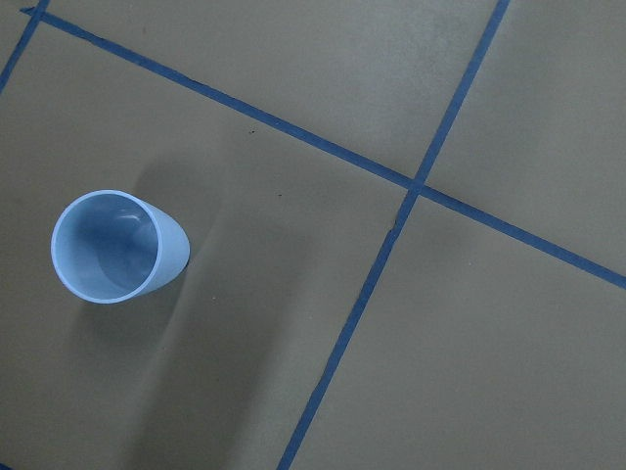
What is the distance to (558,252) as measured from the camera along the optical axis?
0.406m

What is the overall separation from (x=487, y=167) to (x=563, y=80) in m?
0.107

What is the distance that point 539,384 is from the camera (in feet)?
1.313

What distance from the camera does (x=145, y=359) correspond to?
41.3cm

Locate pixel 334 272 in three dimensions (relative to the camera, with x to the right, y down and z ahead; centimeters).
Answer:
(1.8, 3.6, 41.2)

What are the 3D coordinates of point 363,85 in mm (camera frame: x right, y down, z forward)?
(46, -137, 421)

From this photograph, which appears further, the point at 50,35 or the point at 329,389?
the point at 50,35

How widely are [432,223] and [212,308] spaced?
0.215 metres

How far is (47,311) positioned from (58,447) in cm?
12.4

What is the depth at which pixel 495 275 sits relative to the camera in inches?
16.03

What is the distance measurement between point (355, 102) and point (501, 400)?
0.982 ft

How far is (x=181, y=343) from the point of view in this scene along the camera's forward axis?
0.413 meters

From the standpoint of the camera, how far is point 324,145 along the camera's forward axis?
41.8cm

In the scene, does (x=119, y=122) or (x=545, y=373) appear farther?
(x=119, y=122)

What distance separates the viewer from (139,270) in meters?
0.411

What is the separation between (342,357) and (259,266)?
0.111 meters

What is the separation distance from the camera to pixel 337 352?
16.07 inches

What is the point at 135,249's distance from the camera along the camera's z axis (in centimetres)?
41.1

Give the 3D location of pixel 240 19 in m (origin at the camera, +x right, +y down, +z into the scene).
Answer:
(-0.070, -0.203, 0.429)

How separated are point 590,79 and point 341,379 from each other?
1.166ft
